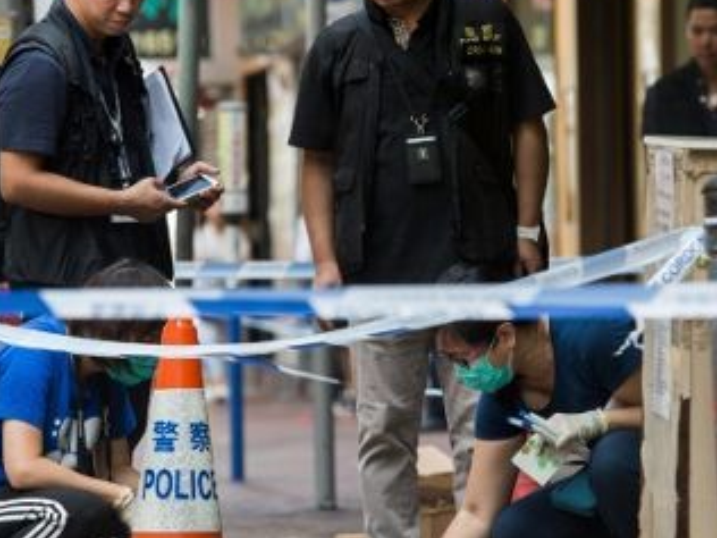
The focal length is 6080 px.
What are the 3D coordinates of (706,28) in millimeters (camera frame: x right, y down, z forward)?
(1313, -907, 22906)

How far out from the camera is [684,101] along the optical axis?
2311cm

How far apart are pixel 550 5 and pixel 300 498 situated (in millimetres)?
11931

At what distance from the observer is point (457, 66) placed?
16.7 metres

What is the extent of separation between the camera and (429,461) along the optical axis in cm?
2177

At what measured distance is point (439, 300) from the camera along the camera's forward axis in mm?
12149

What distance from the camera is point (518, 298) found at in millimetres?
12227

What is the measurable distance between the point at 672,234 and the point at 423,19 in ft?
9.22

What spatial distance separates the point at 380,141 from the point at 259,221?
143ft

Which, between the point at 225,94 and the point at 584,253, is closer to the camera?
the point at 584,253

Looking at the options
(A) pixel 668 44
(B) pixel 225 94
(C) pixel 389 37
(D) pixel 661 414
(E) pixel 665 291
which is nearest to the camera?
(E) pixel 665 291

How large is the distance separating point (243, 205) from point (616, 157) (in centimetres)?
825

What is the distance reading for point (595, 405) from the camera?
1559cm

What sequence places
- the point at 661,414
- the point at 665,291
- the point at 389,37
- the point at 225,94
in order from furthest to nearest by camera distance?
the point at 225,94 → the point at 389,37 → the point at 661,414 → the point at 665,291

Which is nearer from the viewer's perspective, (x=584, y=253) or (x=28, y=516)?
(x=28, y=516)

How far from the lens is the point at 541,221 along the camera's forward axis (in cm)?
1698

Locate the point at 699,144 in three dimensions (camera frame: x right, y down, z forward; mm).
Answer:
(795, -291, 14156)

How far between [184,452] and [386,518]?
2.54 meters

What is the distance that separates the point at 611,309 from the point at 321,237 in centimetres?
502

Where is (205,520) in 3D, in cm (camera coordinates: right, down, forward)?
(-36, 60, 1437)

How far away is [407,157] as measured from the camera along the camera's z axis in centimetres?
1664

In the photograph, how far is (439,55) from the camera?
1673 centimetres

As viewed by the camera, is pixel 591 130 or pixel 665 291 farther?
pixel 591 130
